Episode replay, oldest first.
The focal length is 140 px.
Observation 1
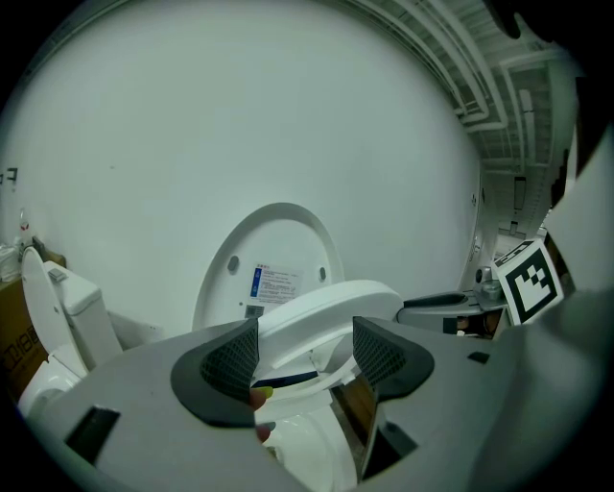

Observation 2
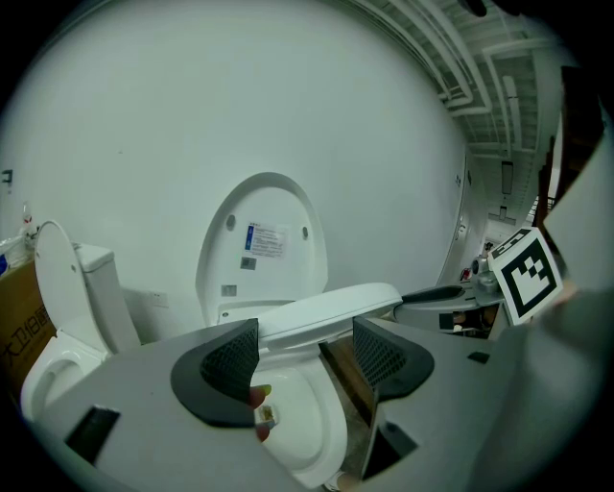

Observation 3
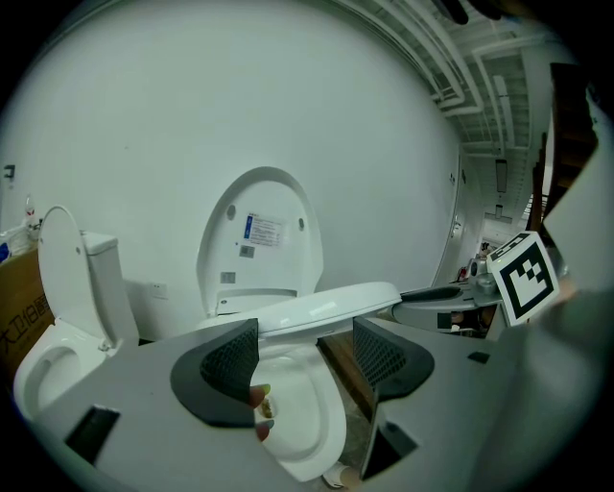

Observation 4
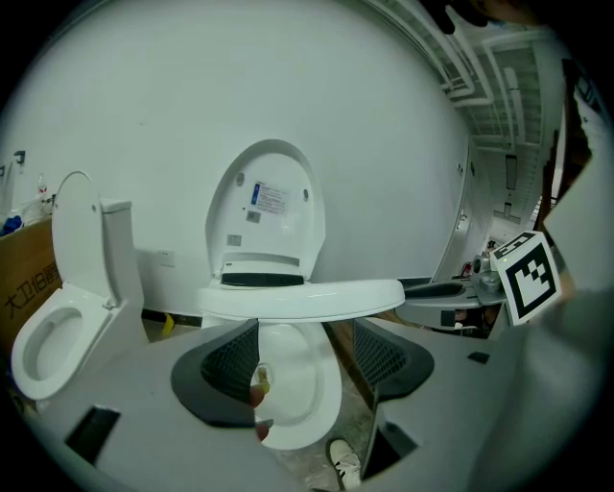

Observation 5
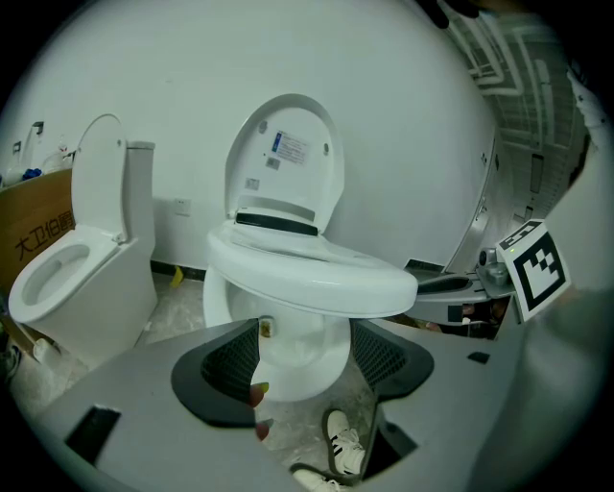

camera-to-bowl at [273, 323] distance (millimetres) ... 523
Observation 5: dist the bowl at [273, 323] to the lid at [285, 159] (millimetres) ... 638
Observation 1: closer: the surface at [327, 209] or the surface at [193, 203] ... surface at [193, 203]
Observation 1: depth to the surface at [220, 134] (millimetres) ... 340
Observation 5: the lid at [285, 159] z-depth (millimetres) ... 499
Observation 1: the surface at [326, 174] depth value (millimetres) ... 473
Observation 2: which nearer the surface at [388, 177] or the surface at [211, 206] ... surface at [211, 206]
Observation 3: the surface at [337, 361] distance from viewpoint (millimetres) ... 728
